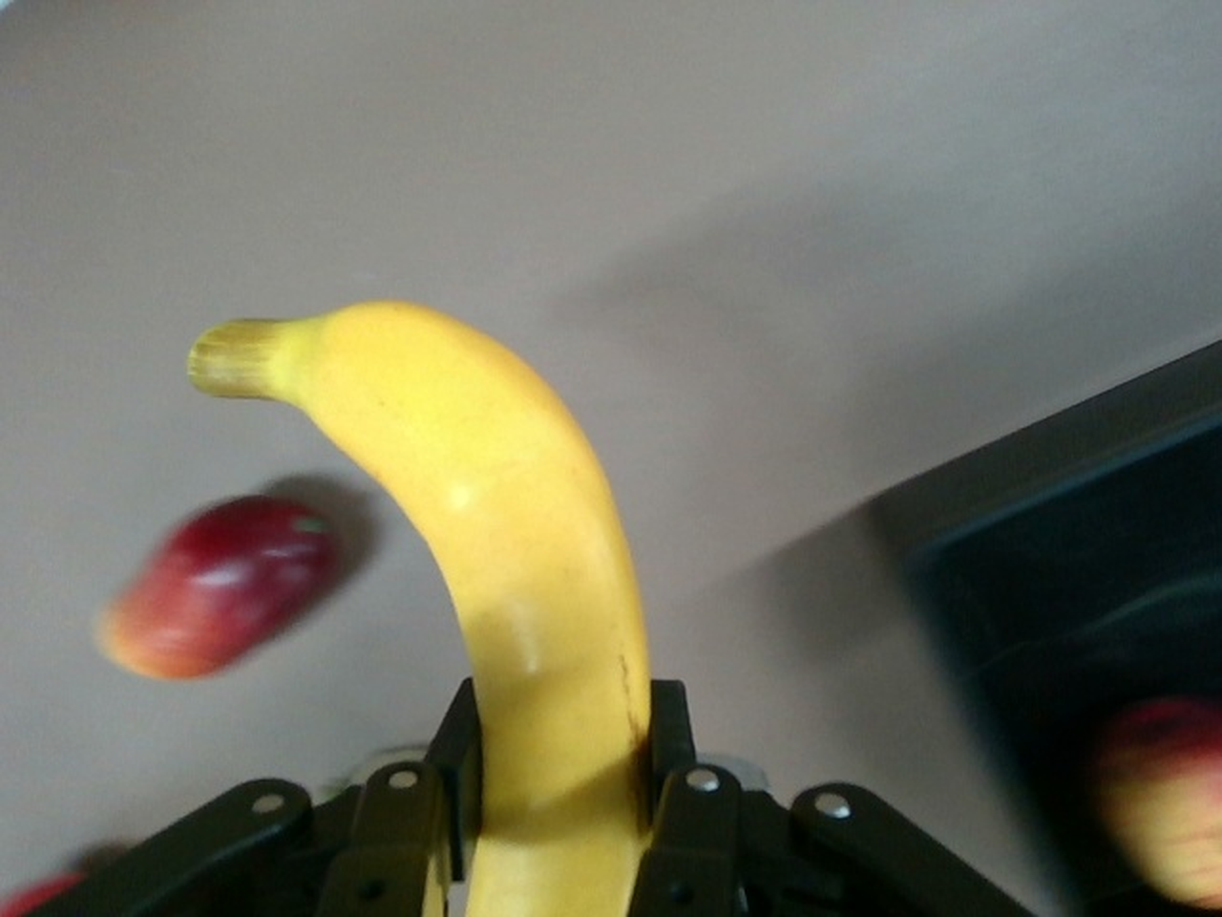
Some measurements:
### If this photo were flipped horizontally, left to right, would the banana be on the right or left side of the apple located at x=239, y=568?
left

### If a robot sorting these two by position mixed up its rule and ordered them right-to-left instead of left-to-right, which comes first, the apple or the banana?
the banana

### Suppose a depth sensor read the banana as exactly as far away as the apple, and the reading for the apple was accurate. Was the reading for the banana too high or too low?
too high

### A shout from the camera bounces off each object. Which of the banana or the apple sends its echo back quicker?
the banana

